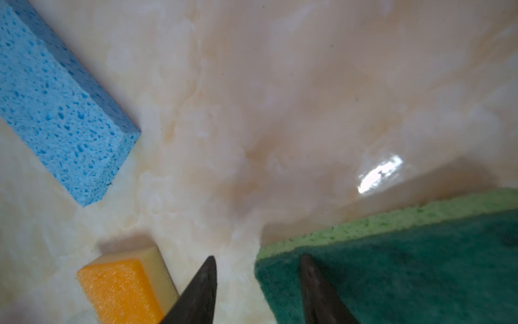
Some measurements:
Were the wrist camera rolled upside down about its lens axis, would the blue sponge seen at column 58, row 109 show up to the left or right of the green sponge seen at column 463, row 262?

right

Counting the blue sponge seen at column 58, row 109 and the green sponge seen at column 463, row 262, how many lie further right in the image than the green sponge seen at column 463, row 262: one or none?

none

If the camera faces along -z, as in OpenGL, which would have the smaller z coordinate, the green sponge seen at column 463, row 262 or the blue sponge seen at column 58, row 109?

the blue sponge

Suppose a depth sensor's output is colored so far things are bright and near things are dark. Which of the blue sponge seen at column 58, row 109 or the green sponge seen at column 463, row 262 shows up brighter?

the blue sponge

